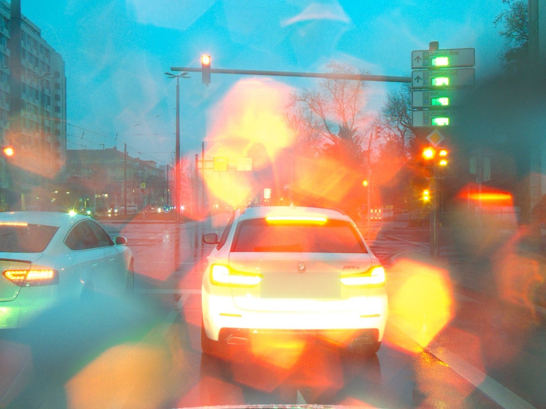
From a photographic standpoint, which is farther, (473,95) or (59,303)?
(473,95)

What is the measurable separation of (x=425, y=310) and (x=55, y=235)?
3.68 meters

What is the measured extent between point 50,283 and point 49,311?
0.29m

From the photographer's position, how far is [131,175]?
1892 inches

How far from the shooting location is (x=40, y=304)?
5.01 meters

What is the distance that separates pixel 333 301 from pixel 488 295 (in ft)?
18.6

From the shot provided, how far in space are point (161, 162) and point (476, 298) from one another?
1466 inches

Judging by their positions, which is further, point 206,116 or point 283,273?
point 206,116

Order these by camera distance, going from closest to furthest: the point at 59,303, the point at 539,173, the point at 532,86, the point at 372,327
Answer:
the point at 372,327 < the point at 59,303 < the point at 532,86 < the point at 539,173

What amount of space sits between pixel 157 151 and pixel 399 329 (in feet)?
134

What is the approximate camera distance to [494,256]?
15.9 m

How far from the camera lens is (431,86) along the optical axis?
647 inches

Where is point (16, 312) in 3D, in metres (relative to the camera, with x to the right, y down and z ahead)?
(-2.31, 0.93, 4.92)

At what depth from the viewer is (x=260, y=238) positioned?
491 centimetres

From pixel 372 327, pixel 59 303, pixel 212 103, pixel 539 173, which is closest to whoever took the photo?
pixel 372 327

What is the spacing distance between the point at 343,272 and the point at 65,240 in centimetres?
290

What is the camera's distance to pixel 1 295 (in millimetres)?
4915

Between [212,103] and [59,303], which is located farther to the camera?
[212,103]

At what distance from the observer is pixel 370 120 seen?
16726mm

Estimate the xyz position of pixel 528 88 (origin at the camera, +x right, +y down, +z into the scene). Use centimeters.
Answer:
(724, -313, 1577)

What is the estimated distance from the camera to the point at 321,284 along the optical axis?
4.87 metres

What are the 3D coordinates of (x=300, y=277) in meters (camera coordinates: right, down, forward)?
(0.24, 0.61, 4.87)

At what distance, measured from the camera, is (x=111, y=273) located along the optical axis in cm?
684
